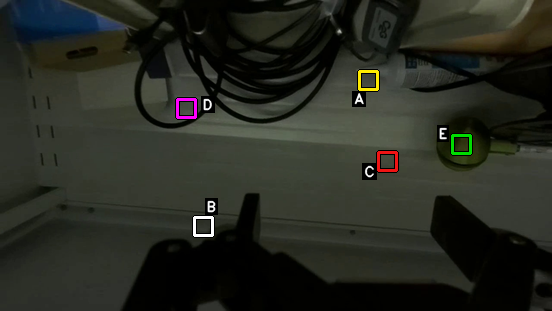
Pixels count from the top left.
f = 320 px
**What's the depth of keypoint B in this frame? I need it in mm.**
464

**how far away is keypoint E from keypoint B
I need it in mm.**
360

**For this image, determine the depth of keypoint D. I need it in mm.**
424

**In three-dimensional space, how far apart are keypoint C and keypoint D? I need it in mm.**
279

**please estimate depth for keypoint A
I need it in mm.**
397

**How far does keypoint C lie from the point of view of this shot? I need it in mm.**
425

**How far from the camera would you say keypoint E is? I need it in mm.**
381

